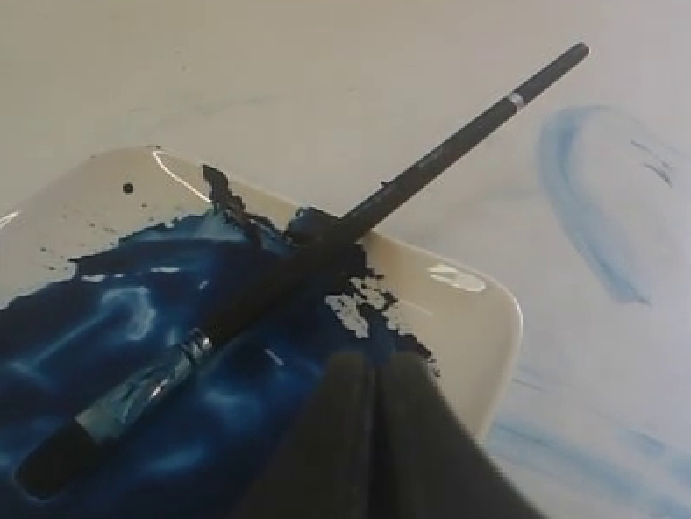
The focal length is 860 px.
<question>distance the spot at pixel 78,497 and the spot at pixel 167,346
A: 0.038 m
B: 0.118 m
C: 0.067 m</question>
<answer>C</answer>
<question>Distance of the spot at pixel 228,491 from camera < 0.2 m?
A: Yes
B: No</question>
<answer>B</answer>
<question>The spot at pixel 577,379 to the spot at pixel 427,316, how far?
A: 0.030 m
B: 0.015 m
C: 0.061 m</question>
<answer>C</answer>
